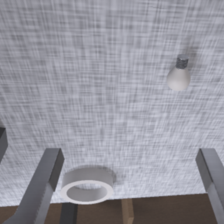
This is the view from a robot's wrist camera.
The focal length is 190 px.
Depth-wise, which is further back, the spot at pixel (173, 116) or the bulb at (179, 74)?

spot at pixel (173, 116)

Tell me how far into the scene the spot at pixel (82, 69) sits, measured from the camera. Answer in centimeters. Just the number.

21.0

Estimate the distance from the camera to the spot at pixel (63, 101). Answer in centimeters. Just the number.

23.9

Please tell me the depth of the spot at pixel (55, 48) as seen from the camera. Answer in centimeters. Just the number.

19.3

